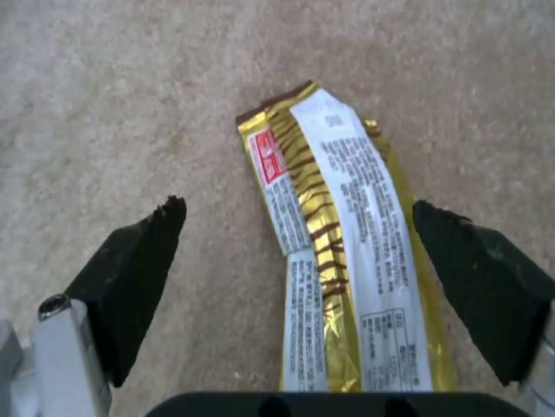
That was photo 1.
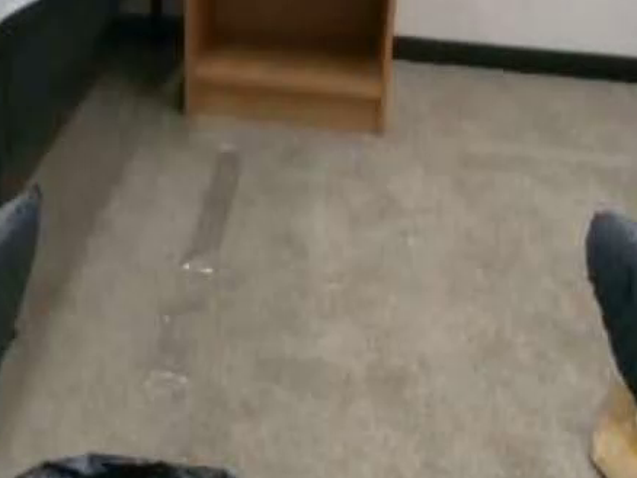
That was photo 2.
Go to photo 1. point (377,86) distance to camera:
17.5cm
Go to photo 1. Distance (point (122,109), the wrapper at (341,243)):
15.9cm
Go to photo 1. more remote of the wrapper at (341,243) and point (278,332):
Point (278,332)
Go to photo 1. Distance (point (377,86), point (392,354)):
12.1cm
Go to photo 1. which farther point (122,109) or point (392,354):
Point (122,109)
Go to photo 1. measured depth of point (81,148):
17.7cm
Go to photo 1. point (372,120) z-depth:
16.7cm
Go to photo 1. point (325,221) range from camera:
11.4cm
